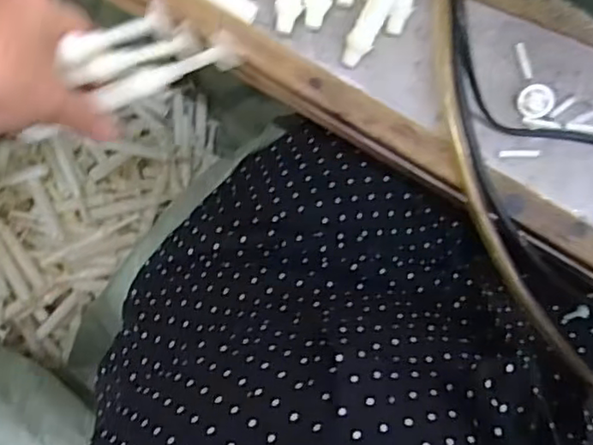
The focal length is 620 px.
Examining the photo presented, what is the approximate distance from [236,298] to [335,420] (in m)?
0.136

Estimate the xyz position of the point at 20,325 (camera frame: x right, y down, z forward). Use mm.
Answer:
(-328, 122, 722)

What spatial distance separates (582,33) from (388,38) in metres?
0.109

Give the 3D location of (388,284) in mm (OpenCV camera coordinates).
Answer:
(63, 42, 434)

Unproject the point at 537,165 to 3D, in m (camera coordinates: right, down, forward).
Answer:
(0.137, -0.033, 0.364)

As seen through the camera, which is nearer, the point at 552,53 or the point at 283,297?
the point at 552,53

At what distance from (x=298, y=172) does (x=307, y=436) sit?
0.726ft

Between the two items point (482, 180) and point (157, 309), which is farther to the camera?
point (157, 309)

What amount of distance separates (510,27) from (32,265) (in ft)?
1.917

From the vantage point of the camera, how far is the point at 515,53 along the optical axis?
1.175 ft

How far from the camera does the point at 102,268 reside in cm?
72.4

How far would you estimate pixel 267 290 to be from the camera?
40.4cm

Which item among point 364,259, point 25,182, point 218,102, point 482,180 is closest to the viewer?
point 482,180

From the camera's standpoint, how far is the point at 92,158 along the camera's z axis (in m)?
0.728

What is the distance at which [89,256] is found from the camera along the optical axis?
71.7 centimetres

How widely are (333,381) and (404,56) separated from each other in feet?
0.616

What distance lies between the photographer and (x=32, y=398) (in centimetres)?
61.9

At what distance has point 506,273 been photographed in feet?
1.109

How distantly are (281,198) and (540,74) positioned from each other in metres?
0.187

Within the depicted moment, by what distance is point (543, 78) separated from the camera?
35.9 cm

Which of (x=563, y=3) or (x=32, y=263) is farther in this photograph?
(x=32, y=263)

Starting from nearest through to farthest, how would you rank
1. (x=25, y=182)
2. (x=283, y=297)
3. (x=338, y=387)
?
(x=338, y=387), (x=283, y=297), (x=25, y=182)

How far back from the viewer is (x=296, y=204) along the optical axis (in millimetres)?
445
